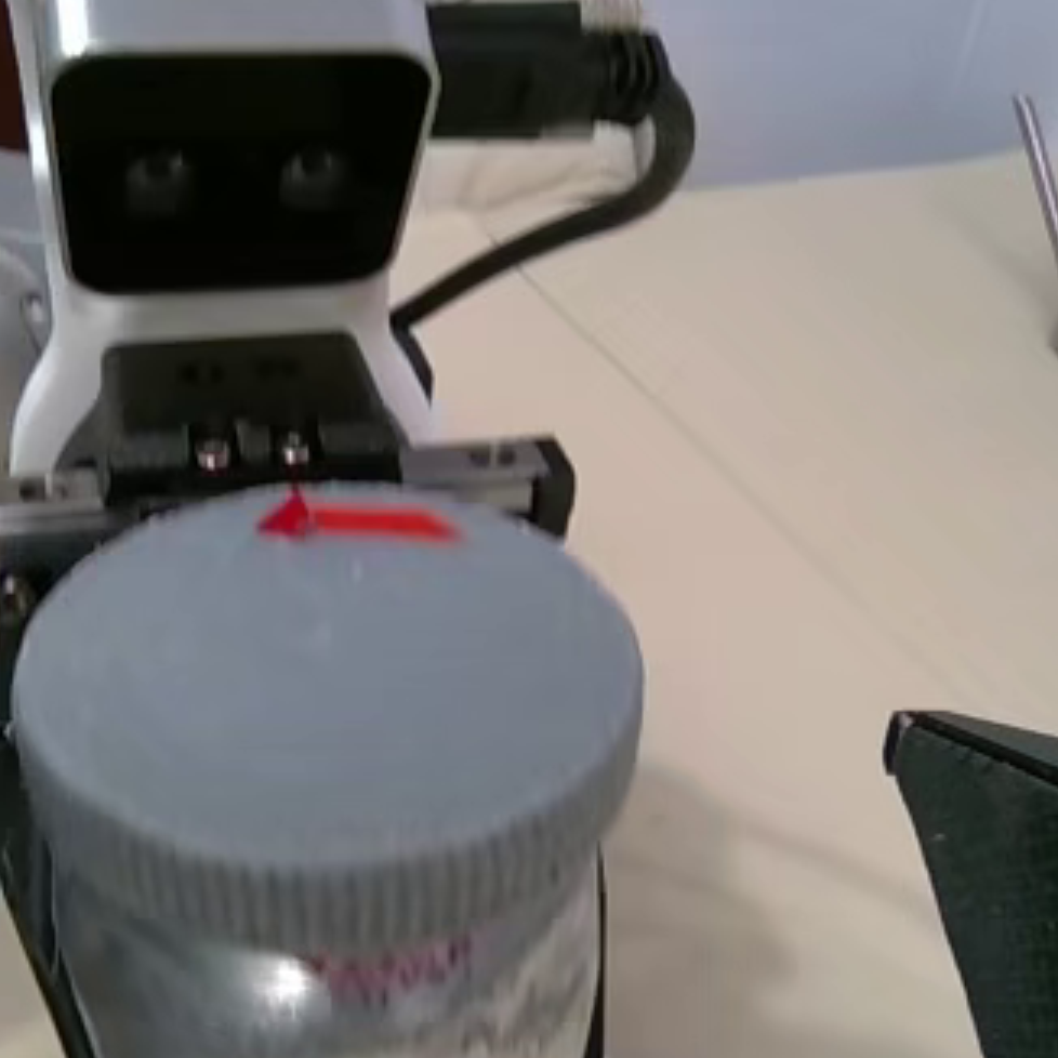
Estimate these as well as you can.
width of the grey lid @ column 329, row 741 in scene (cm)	4.5
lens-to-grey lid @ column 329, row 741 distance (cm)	8.8
